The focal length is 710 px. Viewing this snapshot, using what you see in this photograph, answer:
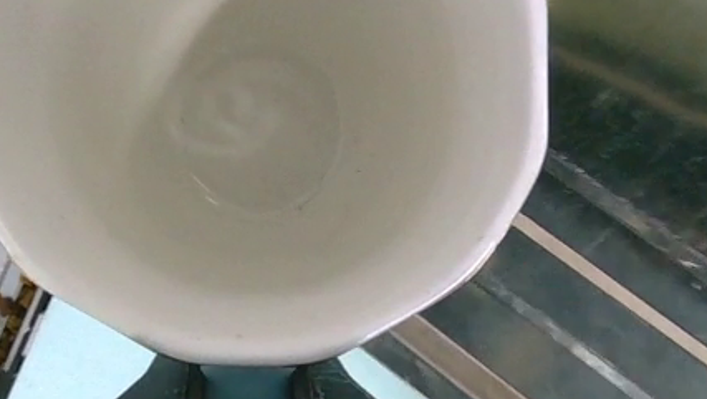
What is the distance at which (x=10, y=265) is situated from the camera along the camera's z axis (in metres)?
0.31

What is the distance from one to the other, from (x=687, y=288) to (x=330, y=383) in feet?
0.58

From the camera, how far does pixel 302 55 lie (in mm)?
132

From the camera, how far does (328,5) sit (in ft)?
0.41

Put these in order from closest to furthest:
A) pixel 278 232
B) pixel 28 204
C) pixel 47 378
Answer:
pixel 28 204, pixel 278 232, pixel 47 378

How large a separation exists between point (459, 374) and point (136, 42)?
0.17 m

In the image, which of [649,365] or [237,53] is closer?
[237,53]

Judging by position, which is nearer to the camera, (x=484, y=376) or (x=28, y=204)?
(x=28, y=204)

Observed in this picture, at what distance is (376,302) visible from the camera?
10.3 centimetres

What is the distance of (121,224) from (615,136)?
18.1 cm

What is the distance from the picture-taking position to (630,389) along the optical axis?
239 millimetres

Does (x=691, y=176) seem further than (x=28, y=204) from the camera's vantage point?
Yes

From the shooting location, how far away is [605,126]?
24.5 centimetres

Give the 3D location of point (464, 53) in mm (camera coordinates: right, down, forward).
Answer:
(16, -21, 109)

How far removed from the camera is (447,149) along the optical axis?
11.1 centimetres

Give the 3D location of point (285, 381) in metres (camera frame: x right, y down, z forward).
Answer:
(-0.010, 0.028, 0.106)

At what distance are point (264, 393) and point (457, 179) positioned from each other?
4.2cm

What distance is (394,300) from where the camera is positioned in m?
0.10

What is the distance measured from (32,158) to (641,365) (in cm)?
20.5

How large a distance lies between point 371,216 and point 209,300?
30 millimetres

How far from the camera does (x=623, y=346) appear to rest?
0.24 m

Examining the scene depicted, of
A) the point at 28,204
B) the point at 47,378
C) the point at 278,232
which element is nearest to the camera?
the point at 28,204

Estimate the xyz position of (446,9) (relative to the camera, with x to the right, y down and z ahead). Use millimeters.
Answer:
(13, -28, 110)
